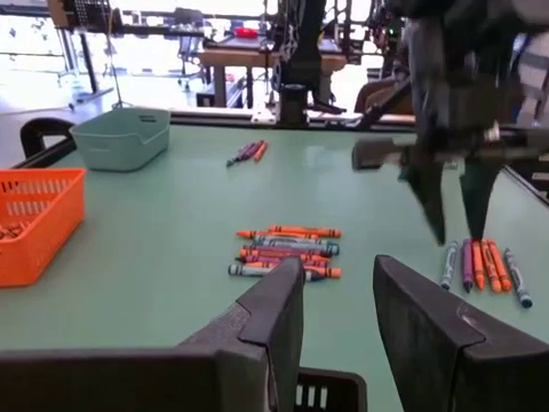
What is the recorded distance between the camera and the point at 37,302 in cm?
33.9

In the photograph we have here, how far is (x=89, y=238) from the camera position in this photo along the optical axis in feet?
1.41

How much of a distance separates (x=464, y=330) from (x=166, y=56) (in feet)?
13.16

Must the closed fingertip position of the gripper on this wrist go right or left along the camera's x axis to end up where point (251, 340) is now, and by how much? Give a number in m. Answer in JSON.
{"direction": "left", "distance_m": 0.023}

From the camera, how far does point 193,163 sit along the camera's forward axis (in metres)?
0.63

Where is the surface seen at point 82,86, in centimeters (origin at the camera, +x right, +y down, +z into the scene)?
(-193.4, -121.4, 391.3)

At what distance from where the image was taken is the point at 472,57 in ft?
0.94

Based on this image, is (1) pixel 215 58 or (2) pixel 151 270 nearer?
(2) pixel 151 270

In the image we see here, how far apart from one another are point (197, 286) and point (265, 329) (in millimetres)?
303

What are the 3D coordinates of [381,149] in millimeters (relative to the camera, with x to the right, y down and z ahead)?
(96, -51, 326)

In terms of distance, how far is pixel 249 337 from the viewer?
62 mm

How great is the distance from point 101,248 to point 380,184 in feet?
1.26

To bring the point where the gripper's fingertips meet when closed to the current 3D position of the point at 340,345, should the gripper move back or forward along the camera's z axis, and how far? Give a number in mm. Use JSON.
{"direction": "forward", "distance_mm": 180}

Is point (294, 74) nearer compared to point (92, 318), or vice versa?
point (92, 318)

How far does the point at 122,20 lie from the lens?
3439 millimetres

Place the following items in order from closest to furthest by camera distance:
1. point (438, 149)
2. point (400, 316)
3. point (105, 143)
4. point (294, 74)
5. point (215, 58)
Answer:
point (400, 316) → point (438, 149) → point (105, 143) → point (294, 74) → point (215, 58)

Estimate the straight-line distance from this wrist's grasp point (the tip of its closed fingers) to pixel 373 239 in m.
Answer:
0.33

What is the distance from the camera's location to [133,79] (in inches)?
149.82

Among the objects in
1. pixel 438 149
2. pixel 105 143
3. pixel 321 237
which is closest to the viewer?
pixel 438 149

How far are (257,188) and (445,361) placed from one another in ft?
1.60

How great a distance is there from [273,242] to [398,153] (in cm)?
16.1

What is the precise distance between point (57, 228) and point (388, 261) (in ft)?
1.27

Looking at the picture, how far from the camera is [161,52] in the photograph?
11.899 ft

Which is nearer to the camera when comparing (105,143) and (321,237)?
(321,237)

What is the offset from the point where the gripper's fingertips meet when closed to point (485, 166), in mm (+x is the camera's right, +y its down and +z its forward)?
(165, -55, 200)

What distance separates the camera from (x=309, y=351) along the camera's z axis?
0.925 ft

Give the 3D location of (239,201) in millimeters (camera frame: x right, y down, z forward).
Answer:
(-46, -5, 504)
